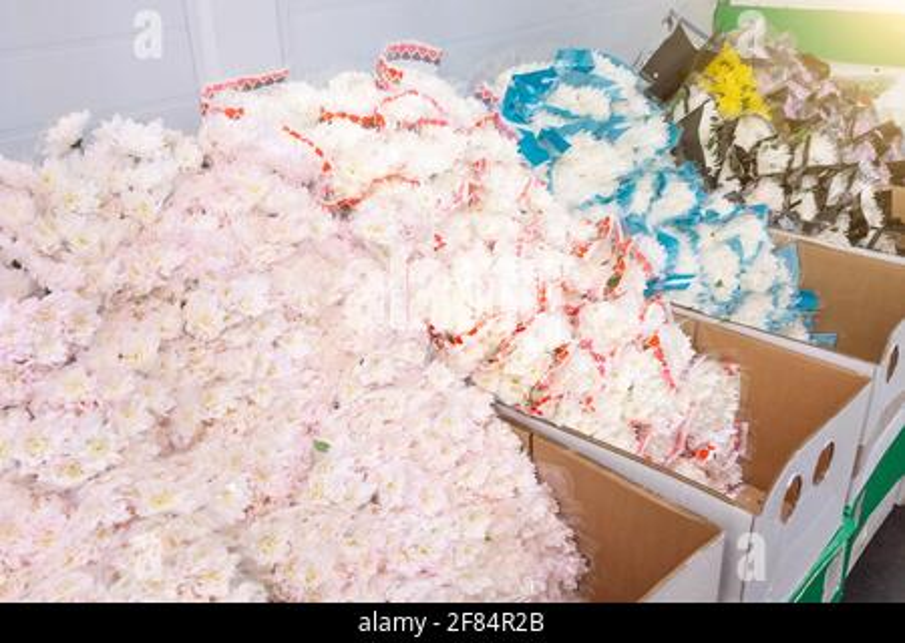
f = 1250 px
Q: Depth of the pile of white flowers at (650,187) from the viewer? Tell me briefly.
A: The distance from the camera to the pile of white flowers at (650,187) is 2.045 m.
